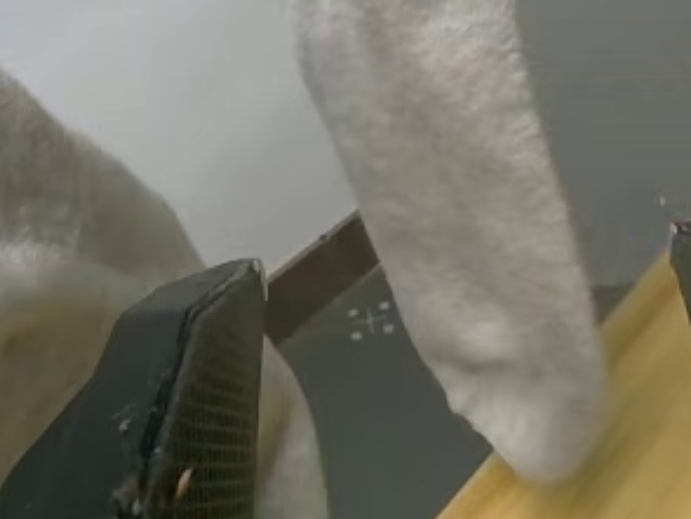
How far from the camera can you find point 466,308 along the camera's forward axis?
0.215 metres

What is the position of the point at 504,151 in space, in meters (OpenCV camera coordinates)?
(0.032, -0.022, 0.183)

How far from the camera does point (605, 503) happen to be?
9.64 inches

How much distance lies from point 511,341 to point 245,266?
121 millimetres

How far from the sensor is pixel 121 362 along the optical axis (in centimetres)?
8.0

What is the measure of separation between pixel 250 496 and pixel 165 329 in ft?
0.074

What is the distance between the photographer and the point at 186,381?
7.7cm

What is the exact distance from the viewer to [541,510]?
24.9 cm

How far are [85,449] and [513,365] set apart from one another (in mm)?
160

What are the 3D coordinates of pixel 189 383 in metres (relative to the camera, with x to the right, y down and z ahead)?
(-0.013, 0.010, 0.078)

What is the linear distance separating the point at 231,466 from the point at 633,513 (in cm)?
18.3

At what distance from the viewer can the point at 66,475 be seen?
6.9cm

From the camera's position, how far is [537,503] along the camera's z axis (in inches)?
9.86

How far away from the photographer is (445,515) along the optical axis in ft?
0.844

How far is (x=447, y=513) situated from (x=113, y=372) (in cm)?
19.5

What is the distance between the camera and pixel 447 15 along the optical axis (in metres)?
0.174

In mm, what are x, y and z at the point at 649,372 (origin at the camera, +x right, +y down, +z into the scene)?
(91, 33, 270)
